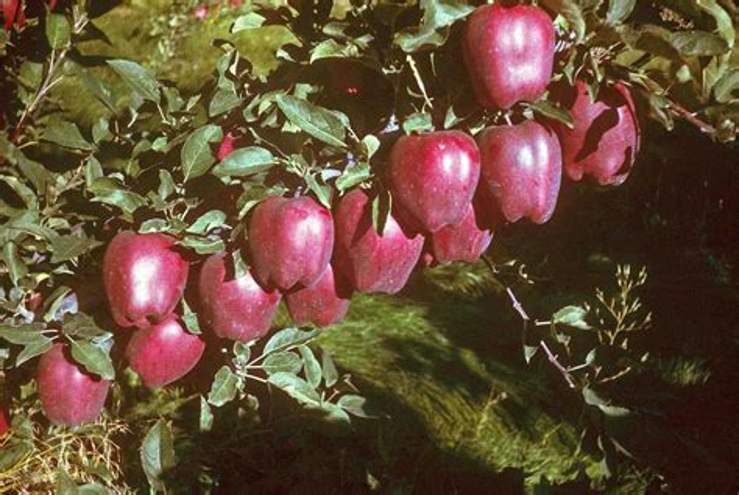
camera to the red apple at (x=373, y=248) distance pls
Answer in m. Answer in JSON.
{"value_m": 1.009}
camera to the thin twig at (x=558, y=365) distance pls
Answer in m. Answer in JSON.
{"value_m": 1.197}
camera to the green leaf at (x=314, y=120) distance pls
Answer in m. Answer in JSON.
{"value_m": 0.994}
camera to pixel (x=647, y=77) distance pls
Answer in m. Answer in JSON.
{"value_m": 1.028}
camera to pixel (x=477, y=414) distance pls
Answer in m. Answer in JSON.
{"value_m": 1.582}
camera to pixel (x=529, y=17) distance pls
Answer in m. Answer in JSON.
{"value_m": 0.962}
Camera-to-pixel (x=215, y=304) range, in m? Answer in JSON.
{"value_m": 1.033}
